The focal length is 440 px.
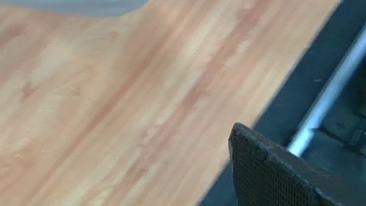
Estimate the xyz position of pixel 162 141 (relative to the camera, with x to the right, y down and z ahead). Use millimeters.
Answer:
(-22, 37, 431)

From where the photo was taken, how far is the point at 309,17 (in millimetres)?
490

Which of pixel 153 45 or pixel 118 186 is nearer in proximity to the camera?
pixel 118 186

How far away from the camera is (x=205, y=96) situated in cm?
44.9

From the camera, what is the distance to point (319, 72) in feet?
1.54

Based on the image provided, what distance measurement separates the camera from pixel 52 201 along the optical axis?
1.316 ft

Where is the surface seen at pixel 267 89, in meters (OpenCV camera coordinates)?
(0.082, -0.015, 0.459)

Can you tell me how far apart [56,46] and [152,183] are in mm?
176

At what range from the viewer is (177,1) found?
483 mm

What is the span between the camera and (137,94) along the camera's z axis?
44.4 centimetres

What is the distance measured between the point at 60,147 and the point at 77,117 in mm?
34

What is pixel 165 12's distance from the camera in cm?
47.7

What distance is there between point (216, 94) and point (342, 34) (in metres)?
0.15

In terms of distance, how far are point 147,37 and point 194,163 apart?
0.14 m

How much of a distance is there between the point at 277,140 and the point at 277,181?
0.34m

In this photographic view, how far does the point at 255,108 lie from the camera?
1.479ft

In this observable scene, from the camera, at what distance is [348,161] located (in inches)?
17.28

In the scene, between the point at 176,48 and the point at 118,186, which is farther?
the point at 176,48

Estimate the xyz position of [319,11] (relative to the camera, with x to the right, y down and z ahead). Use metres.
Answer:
(0.144, -0.100, 0.494)

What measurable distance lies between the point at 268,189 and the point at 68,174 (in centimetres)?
32.3

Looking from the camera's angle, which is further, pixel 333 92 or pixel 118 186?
pixel 333 92
